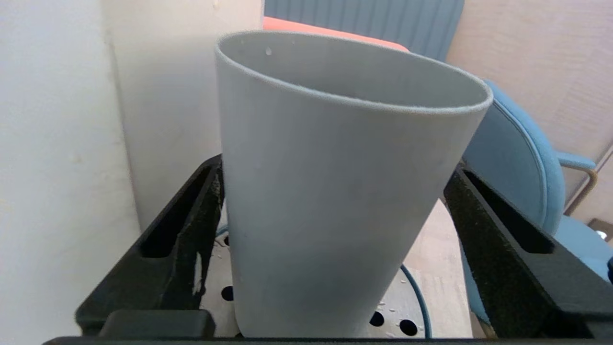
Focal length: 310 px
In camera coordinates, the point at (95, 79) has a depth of 3.5 inches.
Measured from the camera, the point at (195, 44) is 4.6 inches away.
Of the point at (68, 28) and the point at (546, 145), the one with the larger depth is the point at (546, 145).
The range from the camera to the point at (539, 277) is 2.9 inches.
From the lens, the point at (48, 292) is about 4.3 inches away.
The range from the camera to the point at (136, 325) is 2.4 inches.
